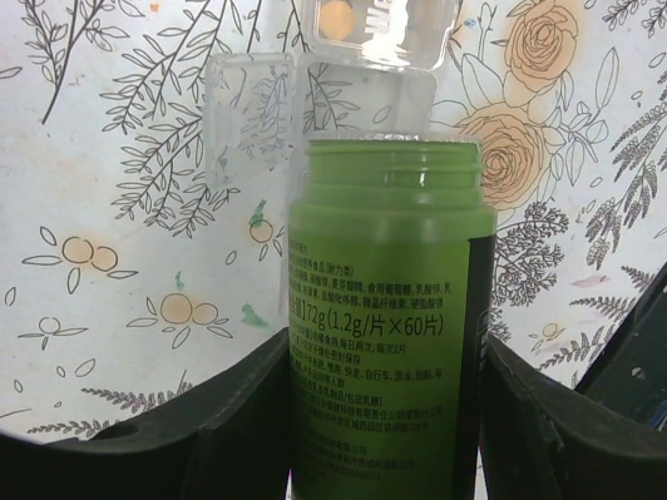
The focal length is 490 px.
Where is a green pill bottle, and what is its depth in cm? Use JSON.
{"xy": [391, 228], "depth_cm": 9.5}
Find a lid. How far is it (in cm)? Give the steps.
Pixel: (248, 87)
Opposite edges: (245, 177), (249, 54)
Size in pixels = √((249 - 245)² + (177 - 54)²) = 123 px
Actual size ≈ 3.7 cm
Depth = focal length · actual size / size in pixels = 490 · 3.7 / 123 = 14.7 cm
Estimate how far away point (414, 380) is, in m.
0.101
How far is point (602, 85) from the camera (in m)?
0.177
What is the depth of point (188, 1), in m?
0.133
